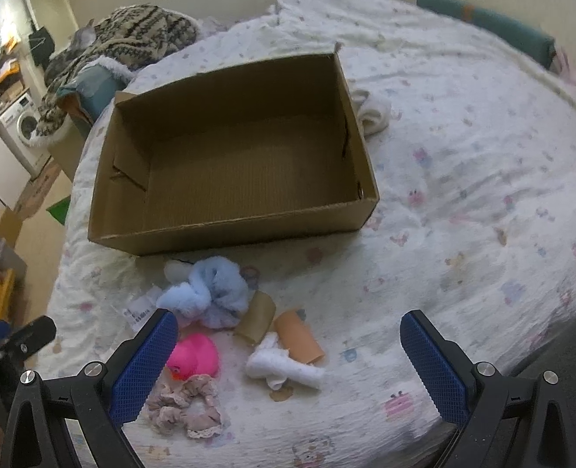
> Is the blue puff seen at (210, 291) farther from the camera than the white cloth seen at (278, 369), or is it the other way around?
the blue puff
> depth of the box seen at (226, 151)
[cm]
34.1 centimeters
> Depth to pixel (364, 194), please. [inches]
9.5 inches
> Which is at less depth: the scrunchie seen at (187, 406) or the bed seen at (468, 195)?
the scrunchie
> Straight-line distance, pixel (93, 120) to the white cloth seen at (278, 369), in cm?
67.0 centimeters
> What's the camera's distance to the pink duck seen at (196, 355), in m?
0.207 meters
